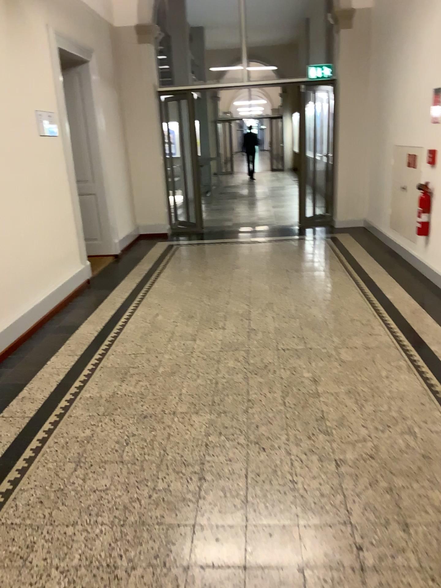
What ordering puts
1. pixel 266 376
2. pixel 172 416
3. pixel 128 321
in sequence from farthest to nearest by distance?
pixel 128 321 → pixel 266 376 → pixel 172 416

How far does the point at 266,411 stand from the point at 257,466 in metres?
0.47

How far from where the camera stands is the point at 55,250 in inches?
180

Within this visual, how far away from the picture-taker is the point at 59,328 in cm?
407

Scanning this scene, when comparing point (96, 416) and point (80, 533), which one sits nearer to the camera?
point (80, 533)

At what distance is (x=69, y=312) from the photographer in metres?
4.45

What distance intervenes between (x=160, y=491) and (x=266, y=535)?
0.50 meters

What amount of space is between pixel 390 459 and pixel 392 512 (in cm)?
33

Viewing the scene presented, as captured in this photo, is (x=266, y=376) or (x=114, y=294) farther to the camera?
(x=114, y=294)

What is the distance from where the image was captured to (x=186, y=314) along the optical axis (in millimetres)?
4195

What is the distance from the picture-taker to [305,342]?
11.6 ft

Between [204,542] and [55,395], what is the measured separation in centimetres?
150

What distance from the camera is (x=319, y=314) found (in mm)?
4012

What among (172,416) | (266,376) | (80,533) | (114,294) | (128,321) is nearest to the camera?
(80,533)

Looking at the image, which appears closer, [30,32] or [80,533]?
[80,533]

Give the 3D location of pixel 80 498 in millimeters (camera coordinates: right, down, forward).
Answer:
(-600, 877, 2090)

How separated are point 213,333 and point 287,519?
6.48ft

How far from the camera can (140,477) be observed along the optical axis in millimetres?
2197

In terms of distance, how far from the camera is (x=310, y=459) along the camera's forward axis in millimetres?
2262

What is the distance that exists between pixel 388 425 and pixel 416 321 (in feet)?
4.81

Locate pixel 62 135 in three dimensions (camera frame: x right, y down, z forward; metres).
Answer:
(-1.56, -1.53, 4.81)

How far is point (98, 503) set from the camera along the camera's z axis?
206 cm

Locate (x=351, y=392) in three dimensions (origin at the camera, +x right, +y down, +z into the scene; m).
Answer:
(0.74, 0.57, 2.81)
